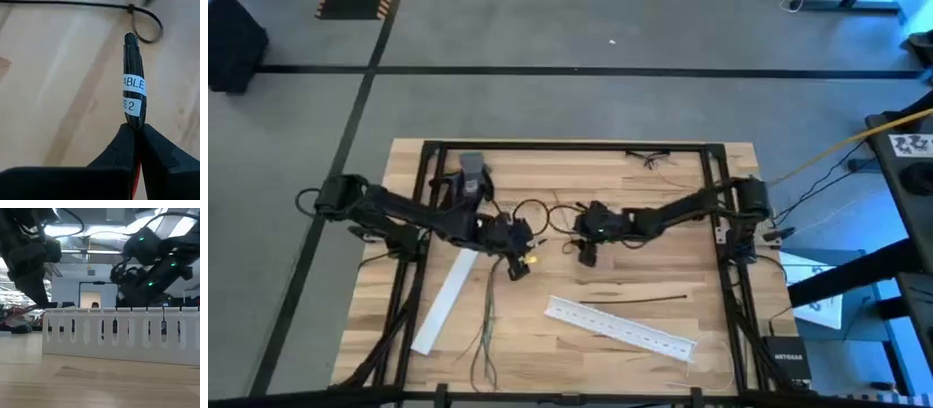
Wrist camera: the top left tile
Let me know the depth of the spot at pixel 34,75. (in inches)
roughly 7.2 in
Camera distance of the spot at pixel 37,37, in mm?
roughly 190 mm
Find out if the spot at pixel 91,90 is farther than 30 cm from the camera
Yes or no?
no
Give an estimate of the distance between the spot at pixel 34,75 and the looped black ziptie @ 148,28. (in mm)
roughly 128 mm
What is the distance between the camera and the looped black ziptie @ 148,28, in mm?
roughly 190 mm
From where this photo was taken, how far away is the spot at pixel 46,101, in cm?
roughly 17.7 cm
